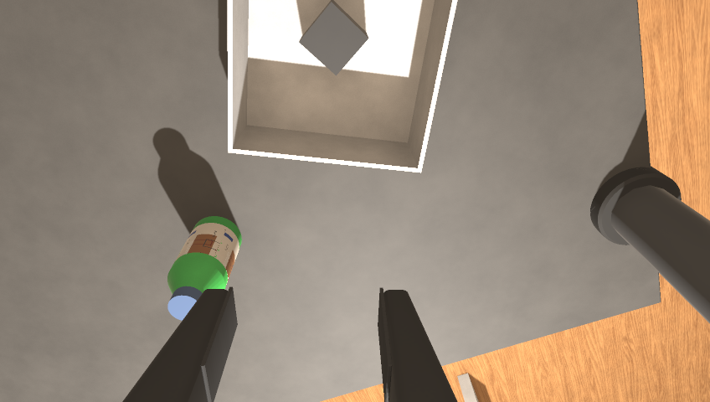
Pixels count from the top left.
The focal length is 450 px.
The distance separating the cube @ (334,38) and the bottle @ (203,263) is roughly 238mm.
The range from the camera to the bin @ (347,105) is 442mm.
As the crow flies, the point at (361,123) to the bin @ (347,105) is 23mm.
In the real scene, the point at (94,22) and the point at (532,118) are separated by 427mm, point to point.
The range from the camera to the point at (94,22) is 403mm.
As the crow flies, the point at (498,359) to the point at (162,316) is 1703mm.
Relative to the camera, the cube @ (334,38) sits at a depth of 373mm.
